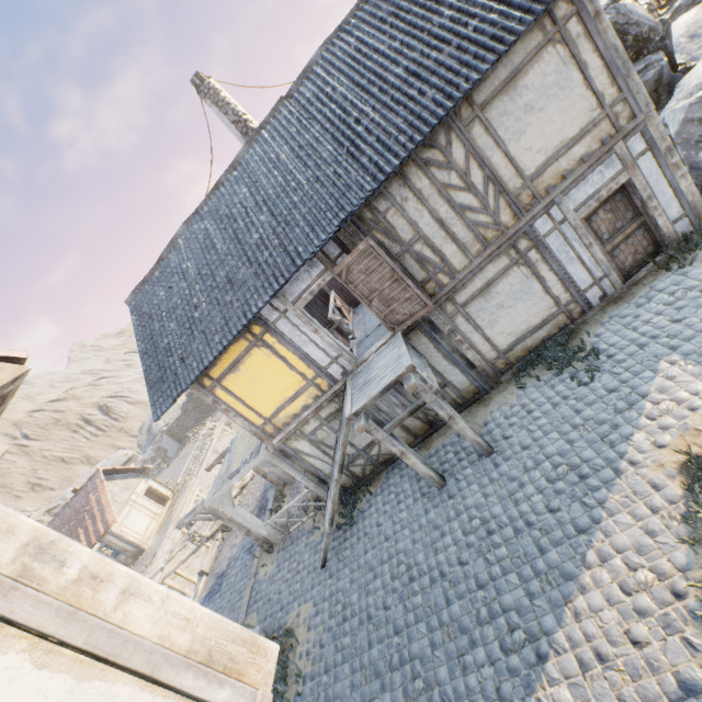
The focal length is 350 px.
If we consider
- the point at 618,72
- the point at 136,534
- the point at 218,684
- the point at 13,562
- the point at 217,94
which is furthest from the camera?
the point at 136,534

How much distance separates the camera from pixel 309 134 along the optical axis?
8.27 meters

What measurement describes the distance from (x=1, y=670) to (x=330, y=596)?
8.17 meters

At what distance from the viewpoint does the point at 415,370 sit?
23.4 feet

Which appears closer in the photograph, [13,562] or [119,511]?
[13,562]

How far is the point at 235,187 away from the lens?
9492 mm

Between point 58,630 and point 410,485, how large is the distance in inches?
318

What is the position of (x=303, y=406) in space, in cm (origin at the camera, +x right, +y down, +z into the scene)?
(-132, 153, 968)

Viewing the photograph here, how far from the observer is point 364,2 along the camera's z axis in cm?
830

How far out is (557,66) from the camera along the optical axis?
6.58 meters

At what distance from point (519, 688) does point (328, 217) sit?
835cm

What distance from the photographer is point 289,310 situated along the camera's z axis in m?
8.55

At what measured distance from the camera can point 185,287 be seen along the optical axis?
31.8ft

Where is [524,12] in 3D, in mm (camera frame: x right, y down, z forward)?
(2949, -5739, 5953)

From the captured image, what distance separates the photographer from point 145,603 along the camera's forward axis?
264 centimetres

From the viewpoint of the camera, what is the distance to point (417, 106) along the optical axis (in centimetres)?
676

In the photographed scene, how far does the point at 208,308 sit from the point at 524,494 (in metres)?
8.26

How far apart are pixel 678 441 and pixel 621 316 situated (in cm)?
341

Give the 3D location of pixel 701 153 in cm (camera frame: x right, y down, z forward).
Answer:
(786, -444, 788)

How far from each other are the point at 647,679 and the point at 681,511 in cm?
213

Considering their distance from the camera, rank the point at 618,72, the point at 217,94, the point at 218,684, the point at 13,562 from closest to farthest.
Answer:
1. the point at 13,562
2. the point at 218,684
3. the point at 618,72
4. the point at 217,94

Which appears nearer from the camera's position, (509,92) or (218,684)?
(218,684)

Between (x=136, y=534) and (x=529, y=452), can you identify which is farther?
(x=136, y=534)
